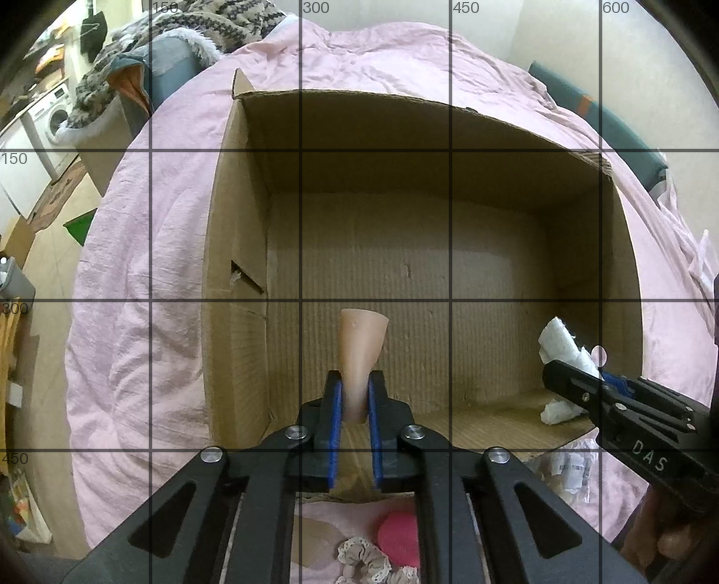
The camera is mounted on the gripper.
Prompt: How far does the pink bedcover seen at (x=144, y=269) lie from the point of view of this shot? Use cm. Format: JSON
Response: {"result_cm": 20.3}

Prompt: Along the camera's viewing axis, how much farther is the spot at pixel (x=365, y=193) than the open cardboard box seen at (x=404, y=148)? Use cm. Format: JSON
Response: {"result_cm": 5.9}

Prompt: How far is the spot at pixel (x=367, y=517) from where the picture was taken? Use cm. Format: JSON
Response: {"result_cm": 14.9}

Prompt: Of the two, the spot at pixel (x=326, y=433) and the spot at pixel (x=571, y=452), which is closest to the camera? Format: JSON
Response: {"result": "spot at pixel (x=326, y=433)"}

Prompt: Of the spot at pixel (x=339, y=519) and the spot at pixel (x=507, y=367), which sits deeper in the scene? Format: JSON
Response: {"result": "spot at pixel (x=507, y=367)"}

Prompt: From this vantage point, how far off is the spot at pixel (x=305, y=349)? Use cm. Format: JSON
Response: {"result_cm": 19.2}

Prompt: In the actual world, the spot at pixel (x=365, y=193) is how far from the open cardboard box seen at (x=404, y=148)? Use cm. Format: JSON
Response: {"result_cm": 6.4}

